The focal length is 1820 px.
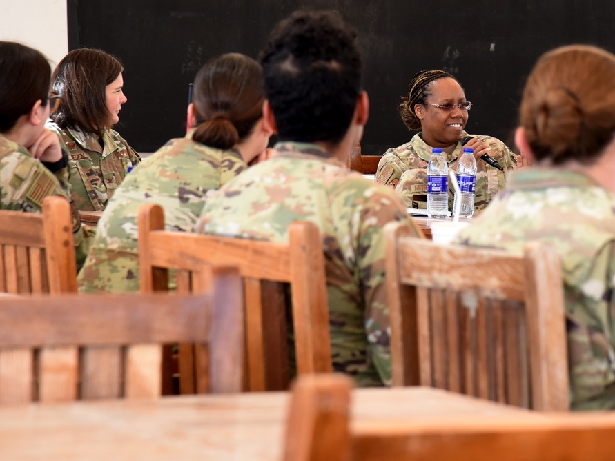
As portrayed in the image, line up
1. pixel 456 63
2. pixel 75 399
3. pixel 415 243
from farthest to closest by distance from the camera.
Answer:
1. pixel 456 63
2. pixel 415 243
3. pixel 75 399

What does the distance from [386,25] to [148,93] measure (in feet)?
5.79

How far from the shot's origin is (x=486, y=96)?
1293 centimetres

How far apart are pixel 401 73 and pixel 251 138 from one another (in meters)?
8.42

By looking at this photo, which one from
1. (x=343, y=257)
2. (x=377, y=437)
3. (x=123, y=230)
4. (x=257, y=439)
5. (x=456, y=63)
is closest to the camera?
(x=377, y=437)

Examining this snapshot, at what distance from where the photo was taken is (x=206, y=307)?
185 cm

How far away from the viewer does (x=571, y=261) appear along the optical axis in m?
2.34

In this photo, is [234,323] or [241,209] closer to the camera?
[234,323]

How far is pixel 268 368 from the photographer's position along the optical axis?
8.89 ft

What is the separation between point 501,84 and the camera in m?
12.9

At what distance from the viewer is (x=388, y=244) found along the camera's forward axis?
8.04ft

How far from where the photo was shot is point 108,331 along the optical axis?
6.07ft

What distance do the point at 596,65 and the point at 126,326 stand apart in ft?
3.11

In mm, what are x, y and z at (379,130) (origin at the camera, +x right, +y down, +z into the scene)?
(507, -709, 12820)

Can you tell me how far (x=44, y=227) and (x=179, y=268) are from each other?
0.65 metres

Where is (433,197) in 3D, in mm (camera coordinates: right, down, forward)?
(453, -120, 6508)

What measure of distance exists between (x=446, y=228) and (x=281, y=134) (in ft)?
4.19

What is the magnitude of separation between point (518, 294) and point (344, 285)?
872 mm

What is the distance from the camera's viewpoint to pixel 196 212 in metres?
4.13

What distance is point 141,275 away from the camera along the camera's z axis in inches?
119

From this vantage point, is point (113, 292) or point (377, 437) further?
point (113, 292)

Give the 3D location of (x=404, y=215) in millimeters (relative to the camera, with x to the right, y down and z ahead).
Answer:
(158, -24, 2949)

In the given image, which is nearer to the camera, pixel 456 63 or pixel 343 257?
pixel 343 257
